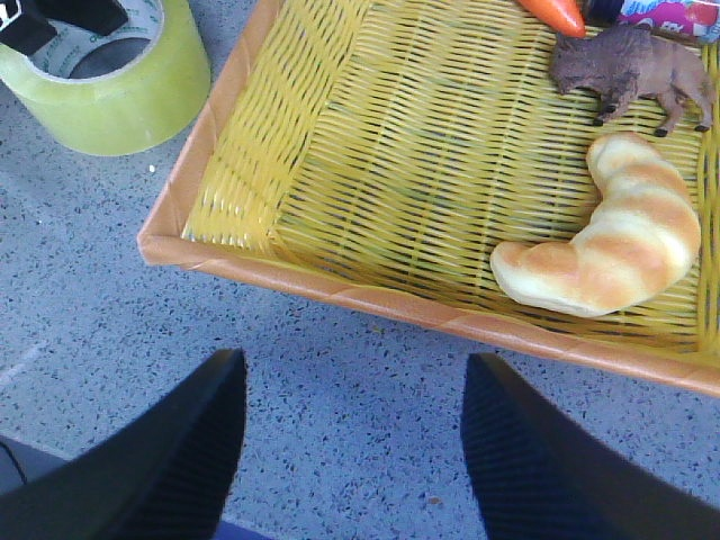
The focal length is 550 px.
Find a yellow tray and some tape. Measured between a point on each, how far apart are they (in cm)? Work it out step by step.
Yellow tray: pixel (374, 141), depth ~ 32.0 cm
Tape: pixel (131, 100), depth ~ 31.3 cm
Gap in the image plane ~ 13.8 cm
Depth gap = 32.0 - 31.3 = 0.7 cm
Total distance = sqrt(gap in the image plane**2 + depth gap**2) = sqrt(13.8**2 + 0.7**2) = 13.8 cm
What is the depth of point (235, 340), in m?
0.282
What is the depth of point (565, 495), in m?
0.069
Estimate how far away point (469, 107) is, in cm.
33.0
